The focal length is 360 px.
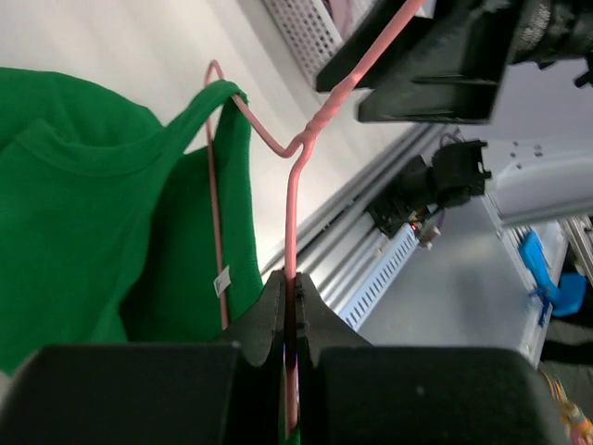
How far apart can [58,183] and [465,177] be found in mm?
484

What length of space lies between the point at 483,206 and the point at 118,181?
76.6 centimetres

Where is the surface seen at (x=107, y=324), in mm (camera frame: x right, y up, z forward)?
(-146, -75, 274)

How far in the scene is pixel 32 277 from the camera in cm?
28.0

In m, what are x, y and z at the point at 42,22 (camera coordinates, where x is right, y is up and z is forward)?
(-0.239, 0.189, 0.334)

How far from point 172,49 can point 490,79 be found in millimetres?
349

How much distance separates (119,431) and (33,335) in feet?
1.034

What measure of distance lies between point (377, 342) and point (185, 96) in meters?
0.414

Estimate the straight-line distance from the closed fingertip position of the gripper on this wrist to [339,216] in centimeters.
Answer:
38.4

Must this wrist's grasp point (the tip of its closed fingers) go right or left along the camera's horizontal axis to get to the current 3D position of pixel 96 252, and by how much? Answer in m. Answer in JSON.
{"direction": "left", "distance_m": 0.166}

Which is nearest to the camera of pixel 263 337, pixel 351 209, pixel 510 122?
pixel 263 337

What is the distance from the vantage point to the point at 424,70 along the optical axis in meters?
0.200

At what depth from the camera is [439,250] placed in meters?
0.668

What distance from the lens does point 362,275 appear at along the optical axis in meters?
0.528

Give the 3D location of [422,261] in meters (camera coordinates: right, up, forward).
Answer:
(0.215, -0.063, 0.626)

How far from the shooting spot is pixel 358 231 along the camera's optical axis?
54.1 cm

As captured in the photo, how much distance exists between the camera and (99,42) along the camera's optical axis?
0.363 metres

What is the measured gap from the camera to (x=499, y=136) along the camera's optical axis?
0.773 m

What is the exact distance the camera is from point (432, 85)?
20.6cm

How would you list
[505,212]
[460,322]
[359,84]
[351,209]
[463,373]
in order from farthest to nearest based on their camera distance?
1. [505,212]
2. [460,322]
3. [351,209]
4. [359,84]
5. [463,373]

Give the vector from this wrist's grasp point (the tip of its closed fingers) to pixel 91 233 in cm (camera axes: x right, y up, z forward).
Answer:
(-17.1, 1.3, 15.1)

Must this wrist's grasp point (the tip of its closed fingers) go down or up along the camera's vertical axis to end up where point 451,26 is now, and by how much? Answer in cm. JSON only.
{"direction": "up", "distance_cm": 12.6}

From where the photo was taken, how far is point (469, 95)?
21.6cm

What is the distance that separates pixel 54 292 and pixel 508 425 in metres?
0.335

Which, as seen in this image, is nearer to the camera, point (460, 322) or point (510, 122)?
point (460, 322)

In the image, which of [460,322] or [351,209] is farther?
[460,322]

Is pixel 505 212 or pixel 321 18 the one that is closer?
pixel 321 18
